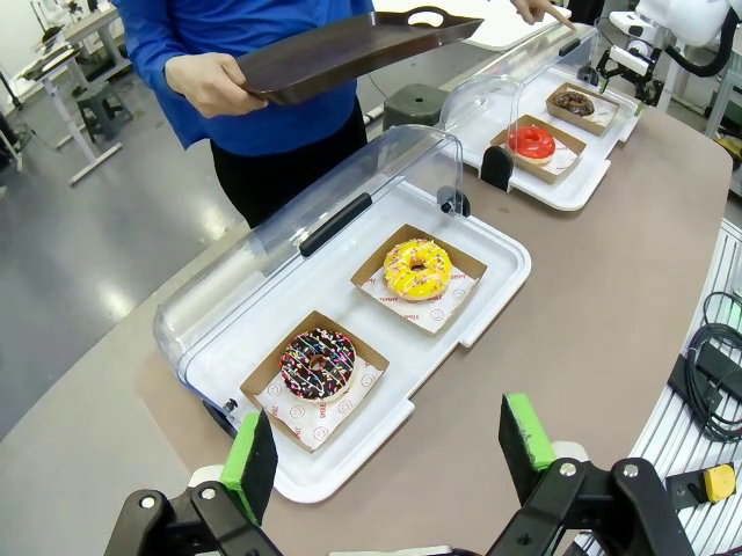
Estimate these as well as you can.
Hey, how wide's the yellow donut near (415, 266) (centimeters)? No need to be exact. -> 9 centimeters.
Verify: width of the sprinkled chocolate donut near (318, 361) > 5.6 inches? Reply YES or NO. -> NO.
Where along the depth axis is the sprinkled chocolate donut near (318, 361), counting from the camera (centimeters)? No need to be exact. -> 50 centimeters.
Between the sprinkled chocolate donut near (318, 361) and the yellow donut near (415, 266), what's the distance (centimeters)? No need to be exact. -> 19 centimeters.
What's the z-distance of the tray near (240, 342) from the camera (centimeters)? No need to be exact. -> 57 centimeters.
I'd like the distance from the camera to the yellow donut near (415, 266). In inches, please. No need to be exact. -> 23 inches.
